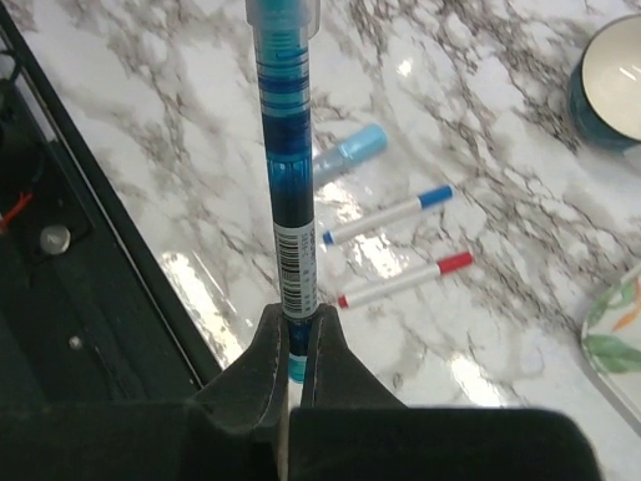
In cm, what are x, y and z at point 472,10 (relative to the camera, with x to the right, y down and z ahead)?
(15.0, -22.7, 48.4)

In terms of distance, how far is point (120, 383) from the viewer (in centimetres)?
43.7

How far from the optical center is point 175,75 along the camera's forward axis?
49.9cm

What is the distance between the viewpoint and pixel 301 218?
112mm

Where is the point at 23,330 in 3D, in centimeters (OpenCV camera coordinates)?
(-27.8, 8.5, 45.5)

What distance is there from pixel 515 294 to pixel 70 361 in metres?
0.41

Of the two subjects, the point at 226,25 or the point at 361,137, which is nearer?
the point at 361,137

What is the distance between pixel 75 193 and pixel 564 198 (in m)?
0.46

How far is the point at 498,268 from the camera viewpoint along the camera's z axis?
429 mm

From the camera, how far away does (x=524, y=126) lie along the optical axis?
0.45m

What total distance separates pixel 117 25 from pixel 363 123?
28.3cm

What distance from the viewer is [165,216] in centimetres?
46.8

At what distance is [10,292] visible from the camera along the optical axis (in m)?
0.47

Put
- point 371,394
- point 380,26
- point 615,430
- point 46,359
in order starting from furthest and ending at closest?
point 380,26 > point 46,359 > point 615,430 > point 371,394

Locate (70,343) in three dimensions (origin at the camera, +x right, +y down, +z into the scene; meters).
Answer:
(-0.230, 0.095, 0.448)

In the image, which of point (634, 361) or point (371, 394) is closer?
point (371, 394)

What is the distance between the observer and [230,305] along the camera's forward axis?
444 mm

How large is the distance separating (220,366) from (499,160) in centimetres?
31.5

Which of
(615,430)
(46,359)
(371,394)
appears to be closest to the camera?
(371,394)

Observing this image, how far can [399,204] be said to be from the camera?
441 millimetres

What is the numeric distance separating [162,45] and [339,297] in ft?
1.04

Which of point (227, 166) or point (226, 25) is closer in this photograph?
point (227, 166)

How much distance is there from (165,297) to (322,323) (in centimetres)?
36.2
